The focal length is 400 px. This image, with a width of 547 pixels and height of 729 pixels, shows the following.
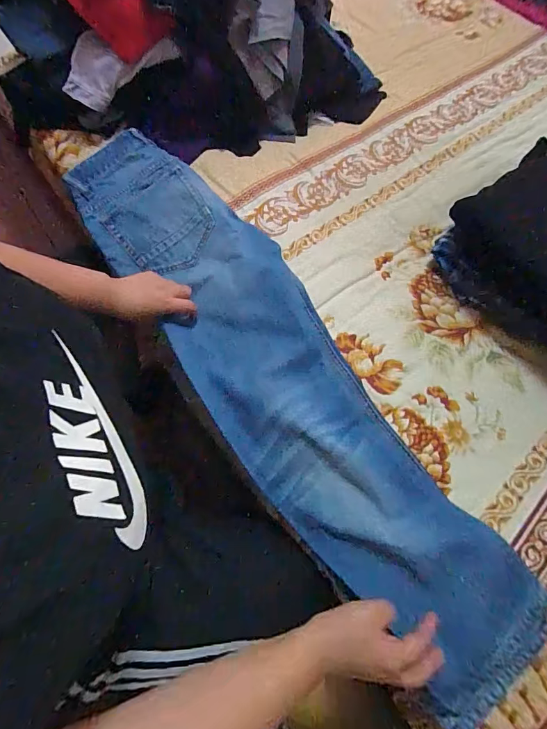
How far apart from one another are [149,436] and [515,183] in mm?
672

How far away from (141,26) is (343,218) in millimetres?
471

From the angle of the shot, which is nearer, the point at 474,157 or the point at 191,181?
the point at 191,181

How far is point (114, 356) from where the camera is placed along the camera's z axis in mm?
562

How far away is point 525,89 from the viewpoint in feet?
2.661

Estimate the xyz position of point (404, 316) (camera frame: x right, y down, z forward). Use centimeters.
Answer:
(21.4, -8.7, 64.4)

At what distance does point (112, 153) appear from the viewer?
2.092ft

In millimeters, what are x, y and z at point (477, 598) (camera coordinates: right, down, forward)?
(226, 249, 500)

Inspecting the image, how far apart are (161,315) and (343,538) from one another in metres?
0.376

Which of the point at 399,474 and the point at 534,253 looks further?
the point at 534,253

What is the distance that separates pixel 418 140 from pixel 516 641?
2.631 feet

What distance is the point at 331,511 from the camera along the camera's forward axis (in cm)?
53.0

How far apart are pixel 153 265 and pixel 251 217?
187 mm

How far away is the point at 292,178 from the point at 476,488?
57.2 cm

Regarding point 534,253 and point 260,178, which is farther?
point 260,178

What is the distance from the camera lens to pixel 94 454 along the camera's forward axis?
0.915 ft

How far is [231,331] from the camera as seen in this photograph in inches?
23.14

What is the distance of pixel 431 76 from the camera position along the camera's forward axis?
0.840 m

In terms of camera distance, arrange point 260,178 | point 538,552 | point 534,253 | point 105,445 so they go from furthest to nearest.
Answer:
point 260,178 > point 534,253 > point 538,552 > point 105,445

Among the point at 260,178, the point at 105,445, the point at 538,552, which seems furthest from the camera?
the point at 260,178

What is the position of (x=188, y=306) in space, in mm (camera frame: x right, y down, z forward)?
(-123, -90, 562)

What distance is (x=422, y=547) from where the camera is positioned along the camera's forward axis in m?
0.509

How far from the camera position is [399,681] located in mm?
440
